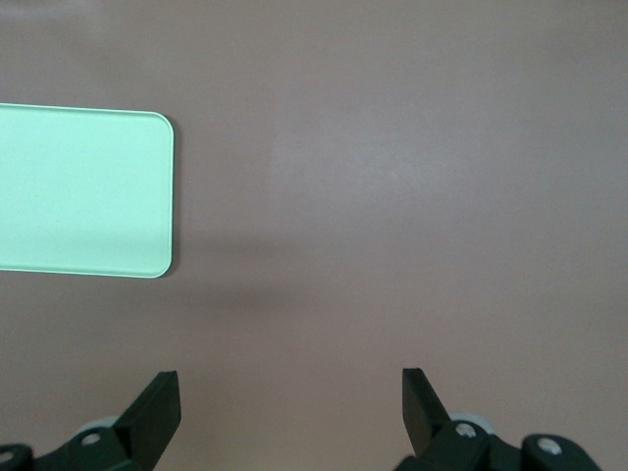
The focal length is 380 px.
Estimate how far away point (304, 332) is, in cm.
63.7
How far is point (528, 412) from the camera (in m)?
0.651
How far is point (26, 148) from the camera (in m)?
0.602
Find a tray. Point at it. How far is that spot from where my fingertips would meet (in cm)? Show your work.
Where the fingertips would meet: at (291, 375), depth ~ 16.4 cm
Tray: at (85, 174), depth ~ 60.8 cm
Ahead = object depth - fingertip depth = 60.8 - 16.4 = 44.4 cm
Right of the fingertips ~ -36.1 cm
Down from the fingertips ~ -16.1 cm
Total distance = sqrt(ahead**2 + right**2 + down**2) = sqrt(44.4**2 + (-36.1)**2 + (-16.1)**2) = 59.4 cm
